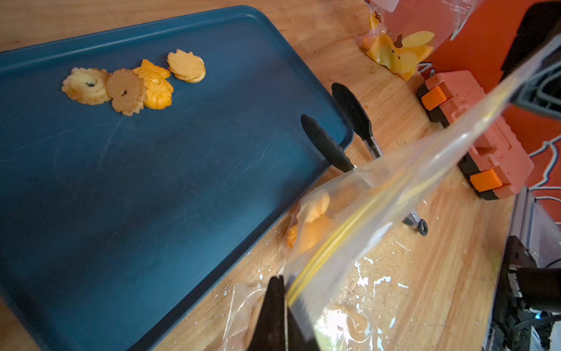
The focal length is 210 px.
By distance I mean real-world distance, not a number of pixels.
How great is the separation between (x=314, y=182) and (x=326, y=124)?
0.332ft

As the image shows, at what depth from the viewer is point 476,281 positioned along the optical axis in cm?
33.8

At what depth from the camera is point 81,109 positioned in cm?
20.4

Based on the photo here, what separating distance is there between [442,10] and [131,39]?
1.518ft

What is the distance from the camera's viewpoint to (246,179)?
0.791ft

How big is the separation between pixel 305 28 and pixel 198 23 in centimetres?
20.2

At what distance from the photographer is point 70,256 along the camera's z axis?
0.168 m

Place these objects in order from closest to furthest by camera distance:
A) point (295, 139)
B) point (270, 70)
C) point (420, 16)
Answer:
point (295, 139)
point (270, 70)
point (420, 16)

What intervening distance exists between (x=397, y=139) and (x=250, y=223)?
1.038ft

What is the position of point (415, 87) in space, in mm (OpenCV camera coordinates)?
(319, -194, 473)

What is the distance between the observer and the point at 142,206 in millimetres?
195

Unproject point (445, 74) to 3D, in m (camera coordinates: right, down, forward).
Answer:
(0.354, -0.202, 0.428)

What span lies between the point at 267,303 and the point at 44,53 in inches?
11.87

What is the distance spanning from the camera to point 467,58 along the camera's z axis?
0.497 meters

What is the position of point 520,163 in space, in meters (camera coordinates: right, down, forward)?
(0.513, -0.024, 0.424)

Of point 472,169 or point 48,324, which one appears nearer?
point 48,324

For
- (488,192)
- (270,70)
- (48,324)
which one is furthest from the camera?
(488,192)

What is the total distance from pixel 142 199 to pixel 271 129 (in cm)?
16.2

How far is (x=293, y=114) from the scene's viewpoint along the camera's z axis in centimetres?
30.2

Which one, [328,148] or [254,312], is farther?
[328,148]

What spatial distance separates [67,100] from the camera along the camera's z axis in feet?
0.662

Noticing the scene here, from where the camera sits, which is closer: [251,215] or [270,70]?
[251,215]

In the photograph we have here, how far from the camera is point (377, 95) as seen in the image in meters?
0.403
